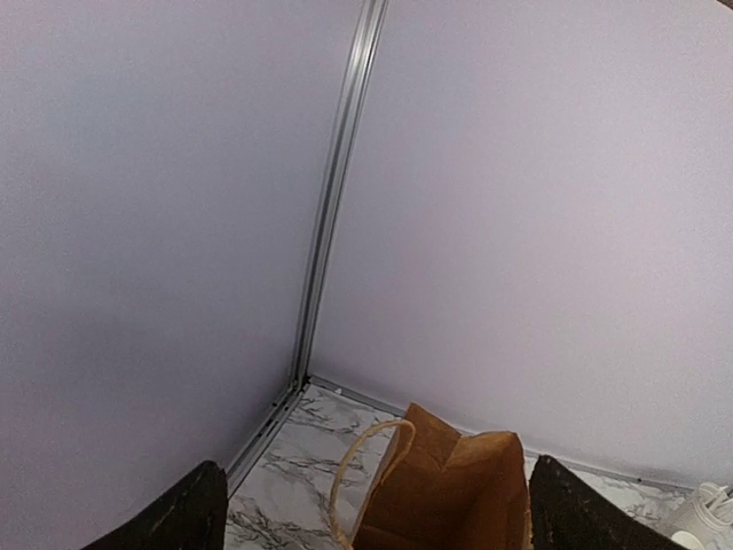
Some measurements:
How much more depth does point <444, 260> have than point <519, 15>?

18.7 centimeters.

Please tell me the depth of point <564, 386> as seen from the camera.

66.8 centimeters.

What's the range from the camera to point <549, 91>?

49.5 centimeters.

From the camera's point of view, is point <693, 220> more than 90 centimeters away? Return a boolean.

False

how far behind point <132, 399>, depth-wise, is point <320, 93>?

16.3 centimeters.

